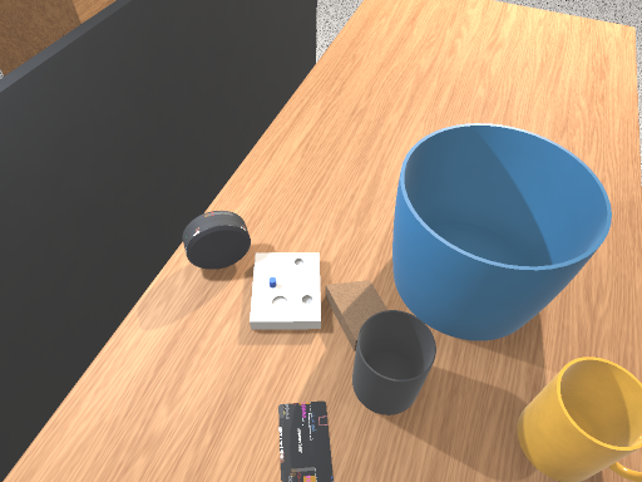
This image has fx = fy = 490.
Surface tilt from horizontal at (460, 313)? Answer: 84 deg
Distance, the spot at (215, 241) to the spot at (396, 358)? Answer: 268 mm
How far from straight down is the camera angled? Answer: 39 deg
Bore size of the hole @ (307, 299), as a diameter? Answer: 14 mm
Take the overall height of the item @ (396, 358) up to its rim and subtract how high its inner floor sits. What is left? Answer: 91 mm
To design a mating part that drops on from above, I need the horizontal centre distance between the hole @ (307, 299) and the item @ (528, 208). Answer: 221 mm
